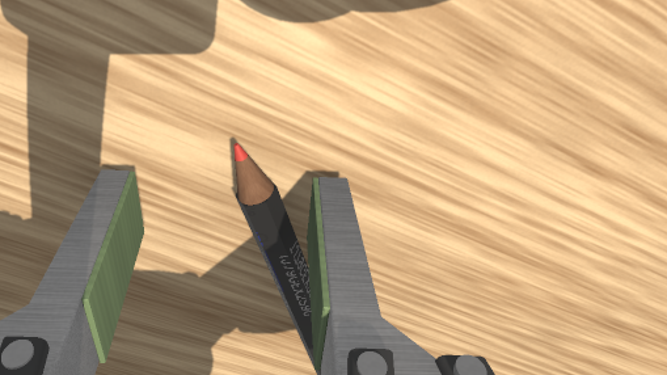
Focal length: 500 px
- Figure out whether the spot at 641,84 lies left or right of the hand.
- Right
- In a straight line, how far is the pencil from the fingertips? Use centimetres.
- Approximately 1.5 centimetres
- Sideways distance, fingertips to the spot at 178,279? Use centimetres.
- Left 1.6 centimetres
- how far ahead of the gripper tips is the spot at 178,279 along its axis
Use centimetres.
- Approximately 0.5 centimetres
